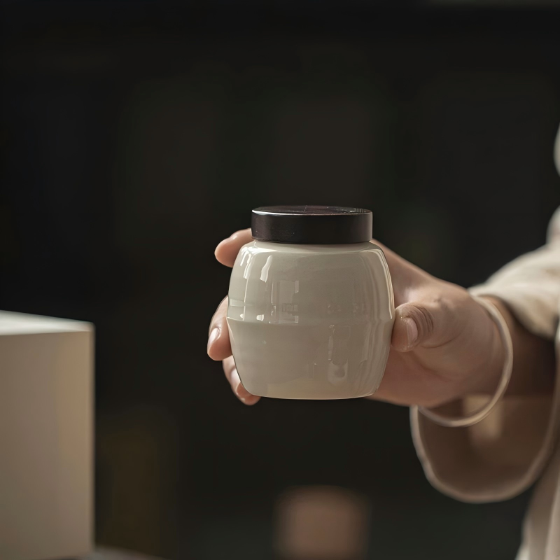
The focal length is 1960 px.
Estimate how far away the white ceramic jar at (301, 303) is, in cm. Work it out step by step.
Edge pixels: (310, 206), (310, 399)
Physical size ≈ 8.2 cm
Size in pixels = 399 - 206 = 193 px
Distance from the camera = focal length * physical size / size in pixels = 1960 * 8.2 / 193 = 83.3 cm
